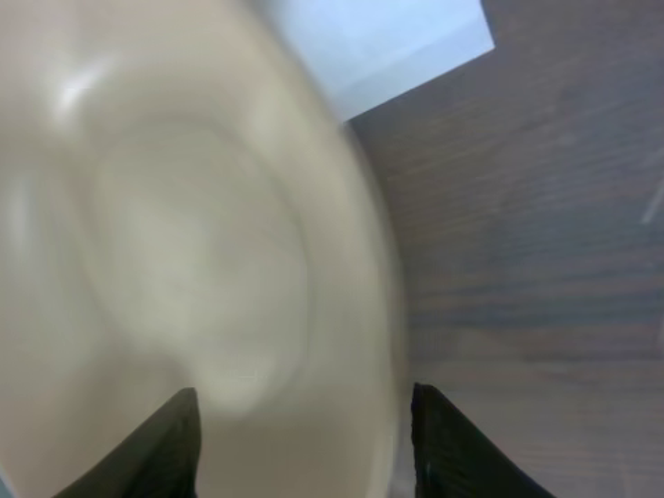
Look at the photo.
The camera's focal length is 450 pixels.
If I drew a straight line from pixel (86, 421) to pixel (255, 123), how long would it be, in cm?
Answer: Roughly 15.7 centimetres in a straight line.
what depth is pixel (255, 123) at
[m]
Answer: Looks like 0.146 metres.
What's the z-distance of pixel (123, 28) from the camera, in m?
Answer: Estimated at 0.153 metres.
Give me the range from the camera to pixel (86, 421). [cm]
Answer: The depth is 19.6 centimetres.
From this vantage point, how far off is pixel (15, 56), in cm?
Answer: The camera is 15.9 centimetres from pixel (15, 56).
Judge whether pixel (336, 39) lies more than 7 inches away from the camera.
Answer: No
